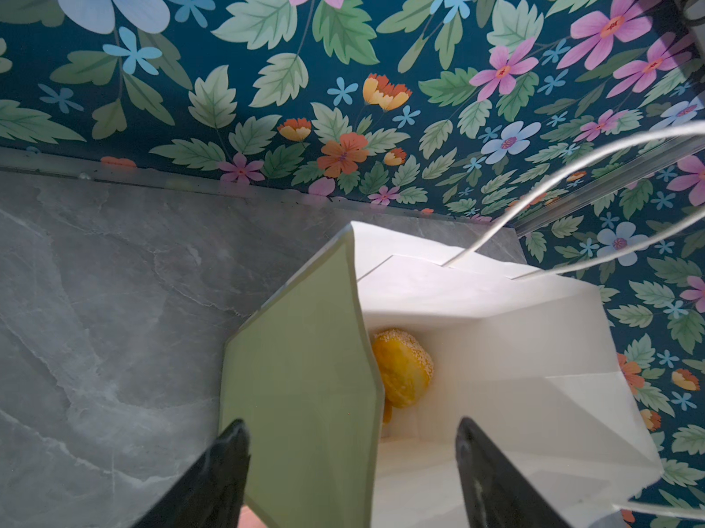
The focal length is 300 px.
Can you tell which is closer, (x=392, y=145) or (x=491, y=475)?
(x=491, y=475)

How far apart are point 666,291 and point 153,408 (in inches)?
34.10

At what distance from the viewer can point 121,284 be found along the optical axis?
0.955 ft

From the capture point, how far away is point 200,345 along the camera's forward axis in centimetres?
30.8

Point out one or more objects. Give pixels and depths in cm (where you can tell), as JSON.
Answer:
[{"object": "white cord handle", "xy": [628, 141]}, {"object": "speckled bun", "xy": [402, 365], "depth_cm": 28.5}]

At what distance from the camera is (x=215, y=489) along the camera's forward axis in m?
0.064

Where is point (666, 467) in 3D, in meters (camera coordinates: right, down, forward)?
(0.629, 0.380, 0.576)

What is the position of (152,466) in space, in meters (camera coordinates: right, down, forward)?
(-0.175, 0.166, 0.257)

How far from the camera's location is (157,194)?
33.8 centimetres

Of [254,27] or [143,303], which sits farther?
[143,303]

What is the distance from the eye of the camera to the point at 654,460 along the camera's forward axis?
0.172 metres

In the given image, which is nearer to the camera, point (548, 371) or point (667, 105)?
point (548, 371)

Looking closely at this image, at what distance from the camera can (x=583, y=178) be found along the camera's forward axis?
635 mm

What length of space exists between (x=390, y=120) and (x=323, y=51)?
0.401 feet

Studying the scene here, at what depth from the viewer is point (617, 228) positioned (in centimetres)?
64.1

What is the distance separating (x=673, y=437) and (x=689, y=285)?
0.926 feet

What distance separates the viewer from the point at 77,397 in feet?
0.813

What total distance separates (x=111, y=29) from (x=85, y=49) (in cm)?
3.0
